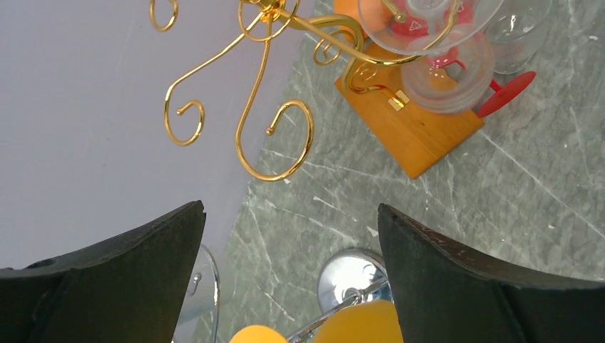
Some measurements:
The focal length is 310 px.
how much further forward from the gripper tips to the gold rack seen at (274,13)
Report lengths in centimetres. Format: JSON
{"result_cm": 14.8}

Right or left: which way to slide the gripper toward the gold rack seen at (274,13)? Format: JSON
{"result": "left"}

